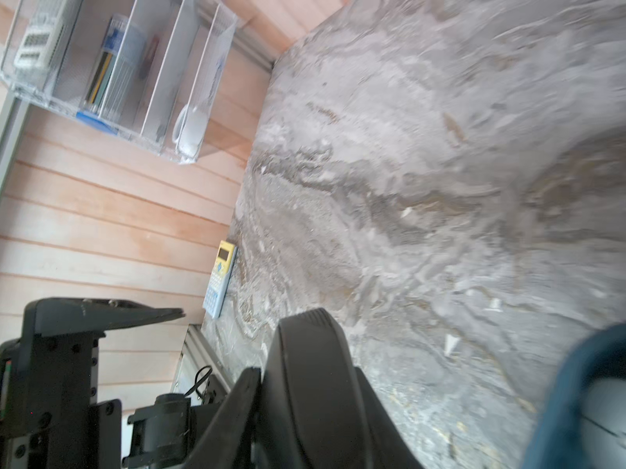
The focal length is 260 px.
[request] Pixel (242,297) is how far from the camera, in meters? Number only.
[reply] 0.536
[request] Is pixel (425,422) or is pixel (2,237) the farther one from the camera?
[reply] pixel (2,237)
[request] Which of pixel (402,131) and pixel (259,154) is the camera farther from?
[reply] pixel (259,154)
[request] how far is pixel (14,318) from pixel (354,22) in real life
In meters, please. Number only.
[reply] 0.842
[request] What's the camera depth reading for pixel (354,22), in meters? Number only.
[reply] 0.455
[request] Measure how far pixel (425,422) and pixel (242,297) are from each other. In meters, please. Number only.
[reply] 0.386
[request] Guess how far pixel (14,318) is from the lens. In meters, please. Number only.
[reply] 0.505
